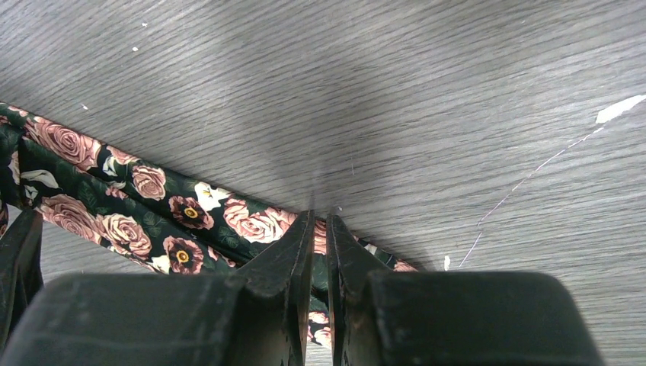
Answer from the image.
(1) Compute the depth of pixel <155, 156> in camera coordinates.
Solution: 16.0 centimetres
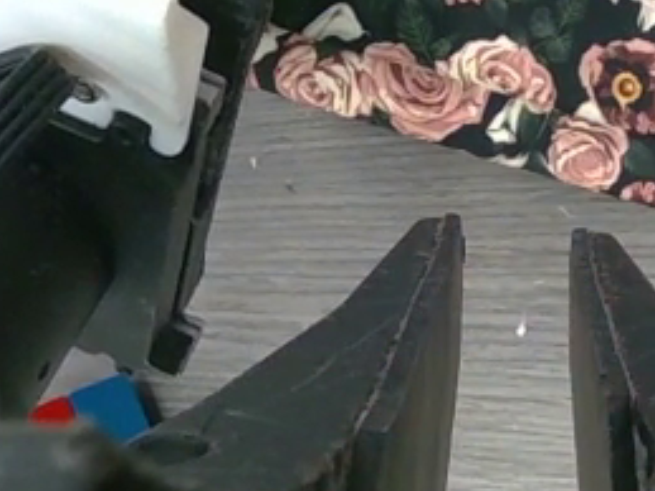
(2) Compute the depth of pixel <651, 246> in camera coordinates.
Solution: 24.9 centimetres
